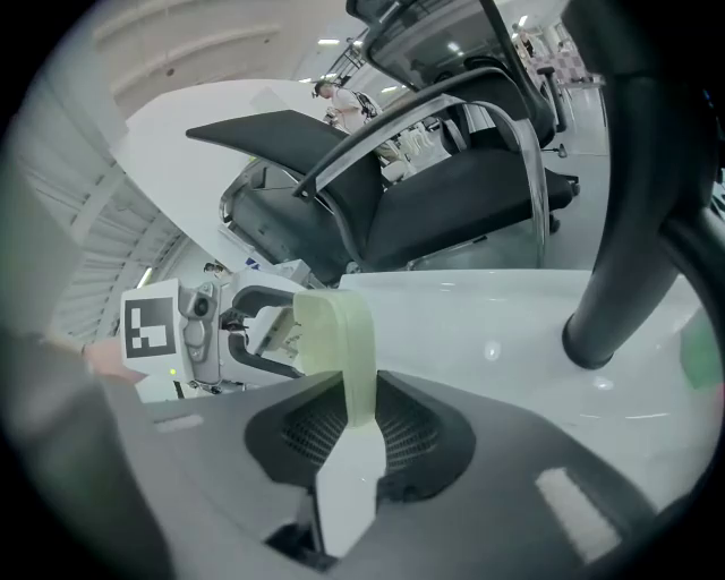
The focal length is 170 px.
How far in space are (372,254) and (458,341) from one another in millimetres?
296

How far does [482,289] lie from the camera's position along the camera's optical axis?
5.78 inches

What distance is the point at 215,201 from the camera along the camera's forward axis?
40.99 inches

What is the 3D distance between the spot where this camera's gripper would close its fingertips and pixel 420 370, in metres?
0.073

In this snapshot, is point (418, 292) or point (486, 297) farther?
point (418, 292)

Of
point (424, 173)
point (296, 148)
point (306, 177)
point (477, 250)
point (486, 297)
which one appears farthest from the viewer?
point (477, 250)

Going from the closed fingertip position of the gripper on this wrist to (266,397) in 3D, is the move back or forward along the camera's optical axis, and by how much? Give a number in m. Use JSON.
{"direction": "back", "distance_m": 0.050}

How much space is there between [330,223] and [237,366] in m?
1.089

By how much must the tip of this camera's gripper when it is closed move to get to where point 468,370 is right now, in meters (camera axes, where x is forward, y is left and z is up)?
(0.010, -0.089, -0.014)

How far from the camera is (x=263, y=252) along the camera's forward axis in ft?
4.018

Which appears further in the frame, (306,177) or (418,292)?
(306,177)

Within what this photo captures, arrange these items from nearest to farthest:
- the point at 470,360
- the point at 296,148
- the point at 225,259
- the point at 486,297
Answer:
the point at 470,360
the point at 486,297
the point at 296,148
the point at 225,259

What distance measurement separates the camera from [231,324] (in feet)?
0.553

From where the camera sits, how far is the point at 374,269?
15.98 inches

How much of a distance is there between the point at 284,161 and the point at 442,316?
13.54 inches

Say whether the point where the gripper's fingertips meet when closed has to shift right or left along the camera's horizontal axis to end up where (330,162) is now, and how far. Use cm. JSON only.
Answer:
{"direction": "left", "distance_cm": 4.4}

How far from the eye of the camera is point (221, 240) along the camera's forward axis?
3.448ft

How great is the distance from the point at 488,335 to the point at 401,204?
45.2cm

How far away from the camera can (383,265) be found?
39.1 centimetres

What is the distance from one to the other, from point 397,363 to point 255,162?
1.232m

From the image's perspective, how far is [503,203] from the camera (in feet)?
0.791

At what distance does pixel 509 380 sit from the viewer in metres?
0.093

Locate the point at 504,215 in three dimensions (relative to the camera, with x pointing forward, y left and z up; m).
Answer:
(0.241, -0.248, 0.127)

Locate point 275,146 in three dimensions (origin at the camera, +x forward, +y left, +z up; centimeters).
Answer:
(25.8, 17.6, 27.7)

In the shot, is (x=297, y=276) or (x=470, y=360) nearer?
(x=470, y=360)

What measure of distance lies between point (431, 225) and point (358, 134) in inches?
8.77

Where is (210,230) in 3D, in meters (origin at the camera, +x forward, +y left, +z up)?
(0.989, 1.163, 0.424)
